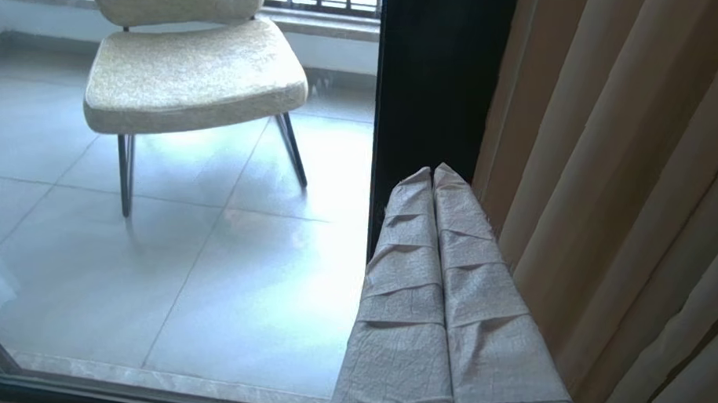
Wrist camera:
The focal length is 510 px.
Prompt: Give me the depth of the beige drape at (670,161).
[a] 66.9cm [b] 18.6cm [c] 28.5cm [d] 43.6cm
Response: c

Prompt: How far away does the point at (634,230) sit from the point where this was shot?
[a] 32.2cm [b] 17.0cm
Response: a

Prompt: distance from camera to the point at (716,37)?
[a] 17.2cm [b] 24.7cm
Response: b

Prompt: Not the pixel distance, the real one: how far is the beige drape at (670,161) from the point at (384,177)?
[a] 31.3cm [b] 15.7cm [c] 7.9cm [d] 62.3cm
Response: a

Prompt: how far away is the point at (680,82) from the camera in this shot
[a] 14.8cm [b] 26.3cm [c] 83.7cm [d] 47.0cm
Response: b

Prompt: What is the distance between the camera and the point at (423,157)?
[a] 52.6cm [b] 11.1cm [c] 24.2cm [d] 5.1cm
Response: a

Prompt: The point at (636,212) — depth?
[a] 60.6cm [b] 31.8cm
Response: b

